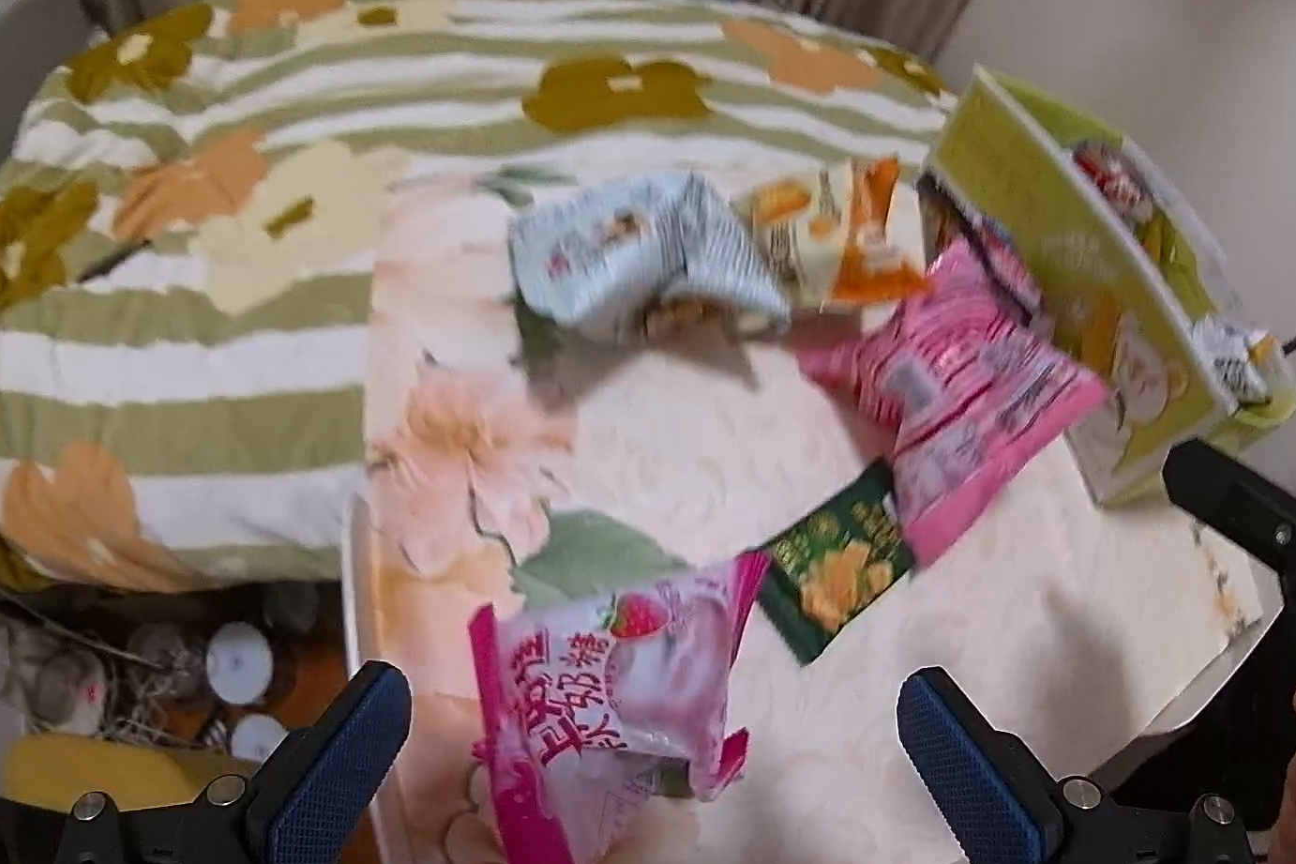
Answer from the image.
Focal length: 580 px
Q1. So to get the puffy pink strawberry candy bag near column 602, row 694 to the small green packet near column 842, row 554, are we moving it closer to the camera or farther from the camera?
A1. farther

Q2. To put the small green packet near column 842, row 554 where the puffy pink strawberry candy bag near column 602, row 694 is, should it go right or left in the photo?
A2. left

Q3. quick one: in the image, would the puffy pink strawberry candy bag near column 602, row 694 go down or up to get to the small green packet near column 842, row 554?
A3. up

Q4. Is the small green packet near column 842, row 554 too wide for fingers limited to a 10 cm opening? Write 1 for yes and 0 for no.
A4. 0

